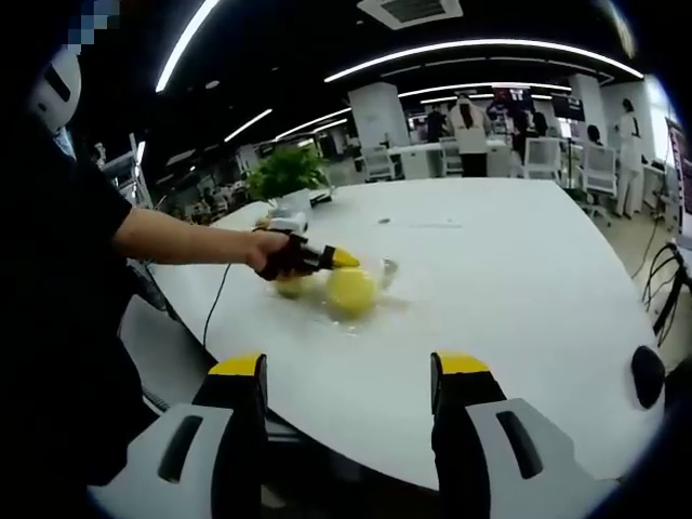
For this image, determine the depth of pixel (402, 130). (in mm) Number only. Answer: 4851
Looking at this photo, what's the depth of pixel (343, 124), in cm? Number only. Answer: 502.2
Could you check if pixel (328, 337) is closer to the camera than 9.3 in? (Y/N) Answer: N
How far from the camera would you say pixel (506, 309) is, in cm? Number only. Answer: 28.1
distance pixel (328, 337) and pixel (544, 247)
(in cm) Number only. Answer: 48.9
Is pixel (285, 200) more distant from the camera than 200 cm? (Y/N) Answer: N
